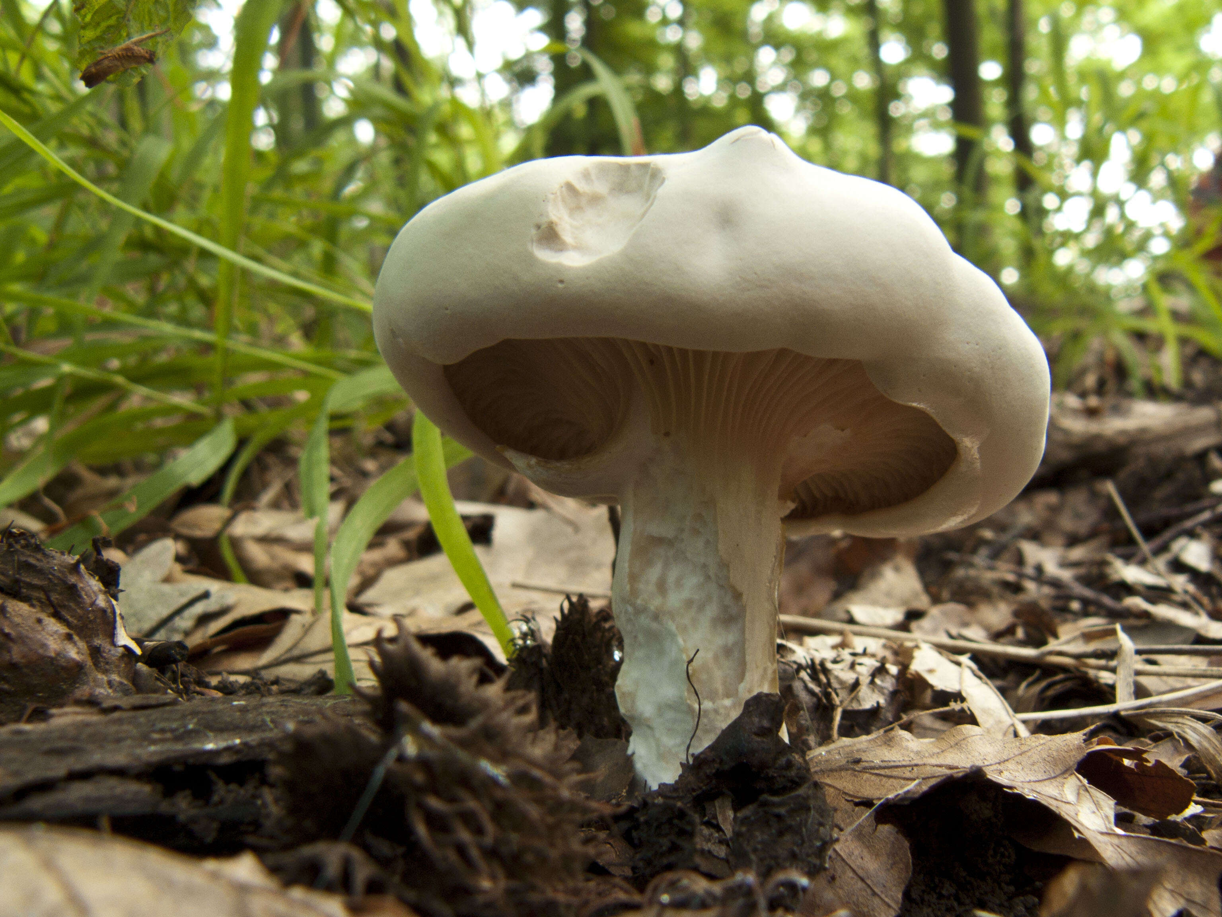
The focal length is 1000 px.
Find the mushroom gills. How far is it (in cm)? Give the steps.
Pixel: (716, 404)
Edges: (445, 371), (954, 451)
Size in pixels = sqrt((954 - 445)**2 + (451 - 371)**2) = 515 px
True size ~ 5.8 cm
Distance from the camera = focal length * true size / size in pixels = 1000 * 5.8 / 515 = 11.3 cm
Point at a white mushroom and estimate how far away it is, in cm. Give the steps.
Pixel: (711, 382)
Edges: (384, 269), (1019, 489)
Size in pixels = sqrt((1019 - 384)**2 + (489 - 269)**2) = 672 px
True size ~ 6.7 cm
Distance from the camera = focal length * true size / size in pixels = 1000 * 6.7 / 672 = 10.0 cm
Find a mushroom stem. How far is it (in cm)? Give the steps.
Pixel: (694, 596)
Edges: (672, 779), (709, 444)
Size in pixels = sqrt((709 - 672)**2 + (779 - 444)**2) = 337 px
True size ~ 3.5 cm
Distance from the camera = focal length * true size / size in pixels = 1000 * 3.5 / 337 = 10.4 cm
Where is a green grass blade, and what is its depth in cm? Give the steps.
Pixel: (319, 512)
Edges: (336, 383), (339, 693)
Size in pixels = sqrt((339 - 336)**2 + (693 - 383)**2) = 310 px
True size ~ 4.3 cm
Distance from the camera = focal length * true size / size in pixels = 1000 * 4.3 / 310 = 13.9 cm
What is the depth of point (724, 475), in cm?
10.8
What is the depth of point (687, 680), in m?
0.102
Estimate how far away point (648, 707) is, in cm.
10.3
